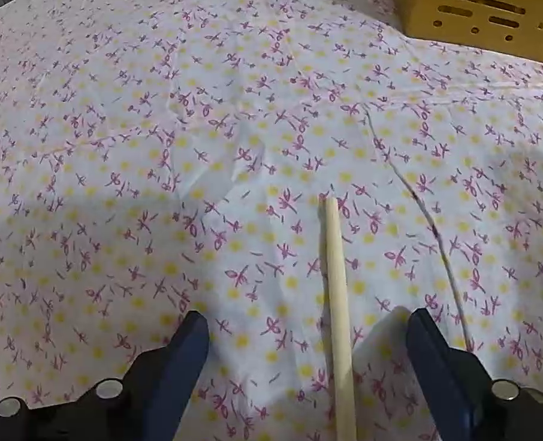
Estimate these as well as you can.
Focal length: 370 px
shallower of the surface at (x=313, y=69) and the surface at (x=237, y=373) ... The surface at (x=237, y=373).
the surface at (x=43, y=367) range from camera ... 11.7 cm.
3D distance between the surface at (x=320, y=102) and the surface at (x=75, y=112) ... 12.1 cm.
